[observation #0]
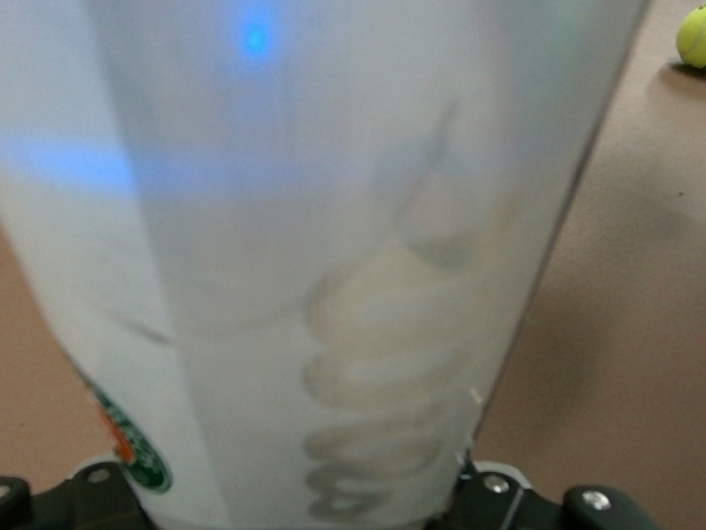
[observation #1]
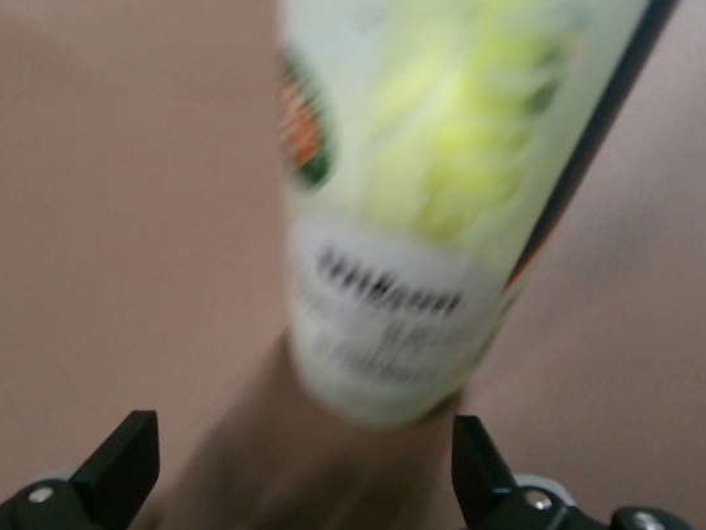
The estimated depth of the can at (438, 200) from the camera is 4 inches.
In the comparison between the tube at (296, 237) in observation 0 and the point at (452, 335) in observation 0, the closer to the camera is the tube at (296, 237) in observation 0.
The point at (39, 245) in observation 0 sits 3 inches from the camera.
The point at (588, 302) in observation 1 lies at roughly 9 inches from the camera.
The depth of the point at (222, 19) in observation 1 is 15 inches.
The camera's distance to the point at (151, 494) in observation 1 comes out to 6 inches.
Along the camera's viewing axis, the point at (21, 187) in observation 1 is 10 inches out.
